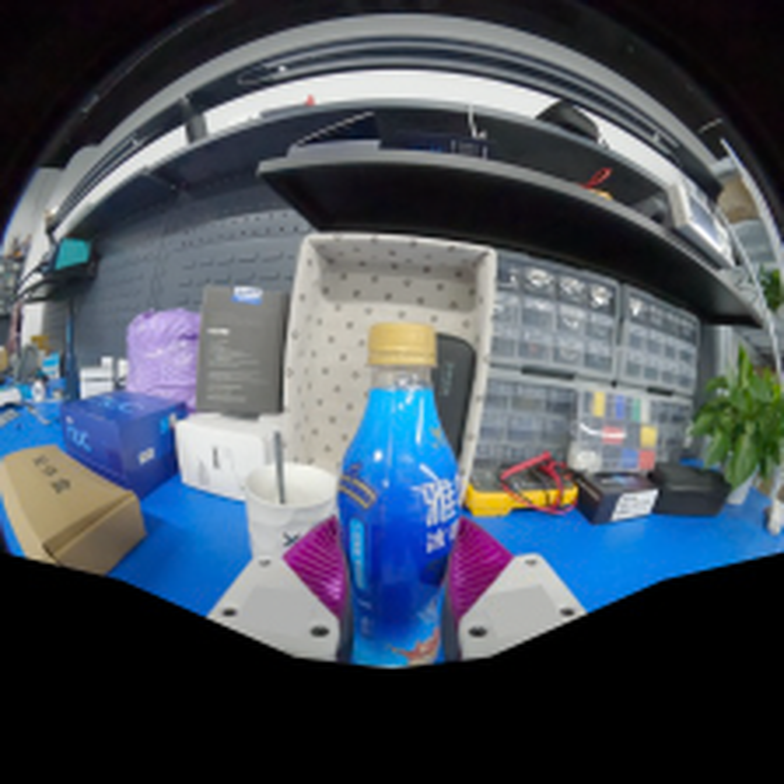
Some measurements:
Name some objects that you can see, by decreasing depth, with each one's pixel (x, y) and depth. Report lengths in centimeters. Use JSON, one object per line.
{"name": "polka dot fabric bin", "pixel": [344, 285], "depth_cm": 43.5}
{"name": "dark gray box", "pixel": [243, 330], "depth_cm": 41.3}
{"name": "purple plastic bag", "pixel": [162, 348], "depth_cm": 40.4}
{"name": "white box", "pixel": [215, 453], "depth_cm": 33.9}
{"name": "black box", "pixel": [610, 495], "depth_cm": 32.9}
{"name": "white paper cup", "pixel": [274, 526], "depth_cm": 19.9}

